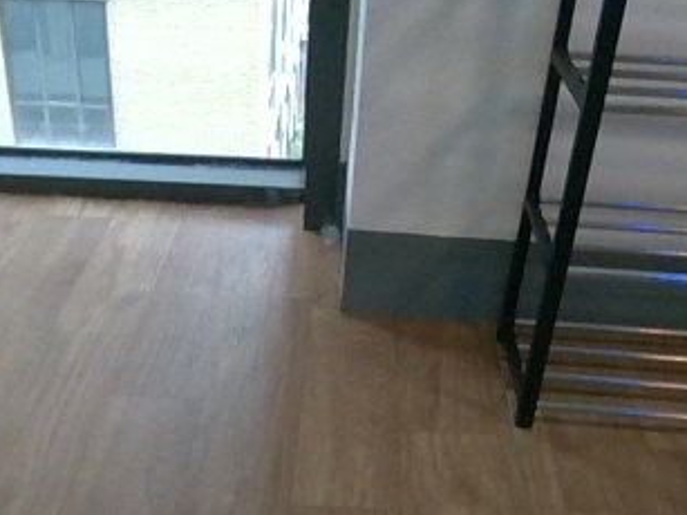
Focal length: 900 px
Assess if the surface at (253, 303) is at a larger distance from the camera than the surface at (267, 375).
1) Yes
2) No
1
5 feet — is the surface at (529, 189) closer than that to the camera?
1) Yes
2) No
1
How far does the surface at (318, 3) sit from the surface at (267, 375)?
1) 2 feet
2) 4 feet
1
How far back from the lens is the surface at (262, 207)?
1) 2 feet
2) 3 feet
3) 1 foot
4) 5 feet
4
Identify the one closer to the camera: the surface at (318, 3) or the surface at (356, 500).
1) the surface at (356, 500)
2) the surface at (318, 3)
1
